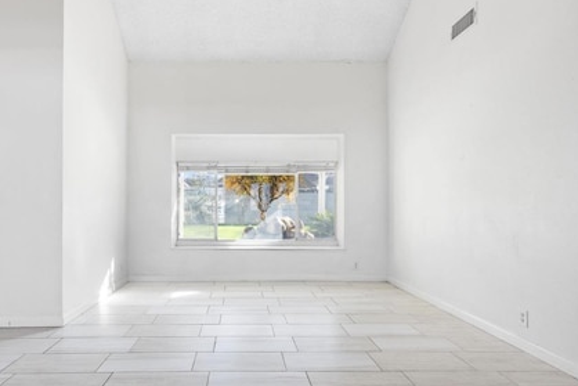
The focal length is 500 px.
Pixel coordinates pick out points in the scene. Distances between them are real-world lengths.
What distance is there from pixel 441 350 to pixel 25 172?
347 cm

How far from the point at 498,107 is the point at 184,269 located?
14.4 feet

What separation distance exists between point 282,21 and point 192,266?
3.40 meters

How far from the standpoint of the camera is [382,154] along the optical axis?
275 inches

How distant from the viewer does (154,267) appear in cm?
659

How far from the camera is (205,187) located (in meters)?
7.09

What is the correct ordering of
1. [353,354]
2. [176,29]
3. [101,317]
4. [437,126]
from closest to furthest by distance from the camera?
1. [353,354]
2. [101,317]
3. [437,126]
4. [176,29]

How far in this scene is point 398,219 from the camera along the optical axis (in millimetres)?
6463

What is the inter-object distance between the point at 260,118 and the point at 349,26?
1609 mm

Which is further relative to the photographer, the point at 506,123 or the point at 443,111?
the point at 443,111

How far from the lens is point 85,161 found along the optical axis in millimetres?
4616

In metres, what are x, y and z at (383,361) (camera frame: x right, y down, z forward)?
(0.60, 1.08, 3.20)

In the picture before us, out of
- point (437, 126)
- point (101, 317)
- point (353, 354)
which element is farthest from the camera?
point (437, 126)

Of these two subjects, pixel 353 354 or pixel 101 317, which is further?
pixel 101 317

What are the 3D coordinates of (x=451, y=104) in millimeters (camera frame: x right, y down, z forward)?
(1502, -821, 4837)

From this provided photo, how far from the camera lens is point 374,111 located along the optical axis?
6.99 m

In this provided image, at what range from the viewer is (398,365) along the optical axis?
3.12 m

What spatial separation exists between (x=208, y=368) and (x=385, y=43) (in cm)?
514

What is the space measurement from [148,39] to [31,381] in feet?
15.7

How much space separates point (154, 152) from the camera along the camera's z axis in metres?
6.63

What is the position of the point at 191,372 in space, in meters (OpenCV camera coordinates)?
(-0.58, 1.06, 2.86)

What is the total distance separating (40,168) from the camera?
3921 mm

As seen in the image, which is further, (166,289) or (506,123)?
(166,289)
